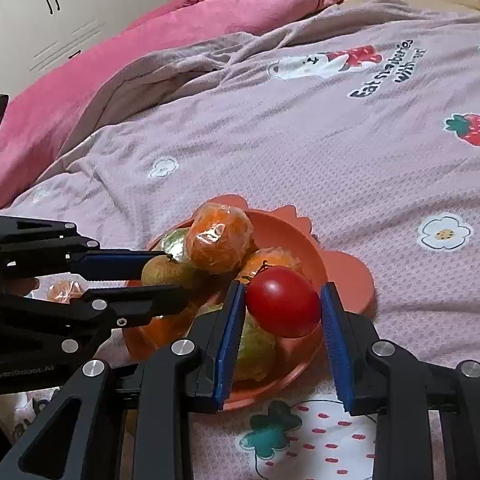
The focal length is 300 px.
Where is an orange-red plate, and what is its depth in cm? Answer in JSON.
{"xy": [276, 228], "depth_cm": 20.3}
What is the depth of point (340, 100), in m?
0.32
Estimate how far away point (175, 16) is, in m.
0.51
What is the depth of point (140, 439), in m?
0.04
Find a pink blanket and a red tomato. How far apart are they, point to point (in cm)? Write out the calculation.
Pink blanket: at (246, 5), depth ≈ 57.7 cm
Red tomato: at (284, 301), depth ≈ 11.2 cm
Difference across the image ≈ 53.7 cm
Depth difference = 57.7 - 11.2 = 46.5 cm
Distance = √(difference across the image² + depth difference²) = √(53.7² + 46.5²) = 71.0 cm
